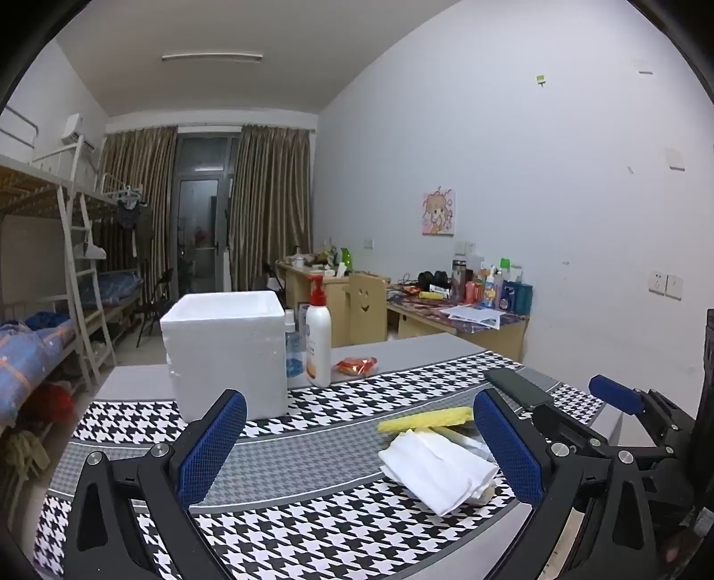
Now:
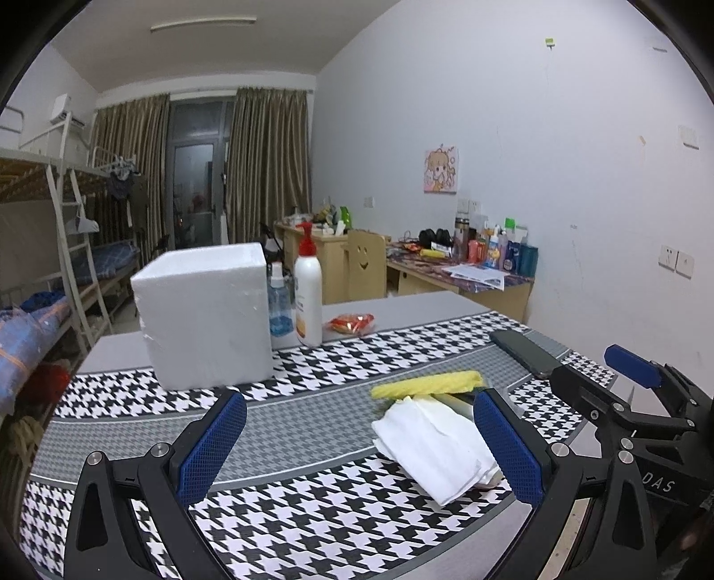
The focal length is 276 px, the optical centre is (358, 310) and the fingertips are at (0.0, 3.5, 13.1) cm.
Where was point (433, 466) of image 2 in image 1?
[431, 485]
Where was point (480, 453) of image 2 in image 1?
[471, 472]
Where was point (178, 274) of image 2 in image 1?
[206, 319]
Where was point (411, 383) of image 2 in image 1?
[412, 419]
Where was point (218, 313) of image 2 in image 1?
[241, 356]
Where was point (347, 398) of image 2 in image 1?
[356, 432]
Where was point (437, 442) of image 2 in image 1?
[435, 466]
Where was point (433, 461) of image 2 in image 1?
[432, 482]
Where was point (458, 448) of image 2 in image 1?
[452, 470]
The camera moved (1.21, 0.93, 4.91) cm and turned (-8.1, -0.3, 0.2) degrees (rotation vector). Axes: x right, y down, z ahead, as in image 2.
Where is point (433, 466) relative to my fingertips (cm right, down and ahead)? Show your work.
Same point in image 1: (431, 485)
Lens distortion: too large to triangulate
Depth ≈ 18.9 cm
Right of the camera ≈ 5.9 cm
Down from the camera ≈ 12.4 cm
From the fingertips = (right, down, depth) - fingertips = (5.9, 12.4, 18.9) - (0.0, 3.5, 13.1) = (5.9, 8.9, 5.8) cm
Between the fingers? no
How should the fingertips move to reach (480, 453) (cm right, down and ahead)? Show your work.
Same point in image 1: (471, 472)
Lens distortion: too large to triangulate
Depth ≈ 18.0 cm
Right of the camera ≈ 9.5 cm
Down from the camera ≈ 11.2 cm
From the fingertips = (right, down, depth) - fingertips = (9.5, 11.2, 18.0) - (0.0, 3.5, 13.1) = (9.5, 7.7, 4.9) cm
Between the fingers? no
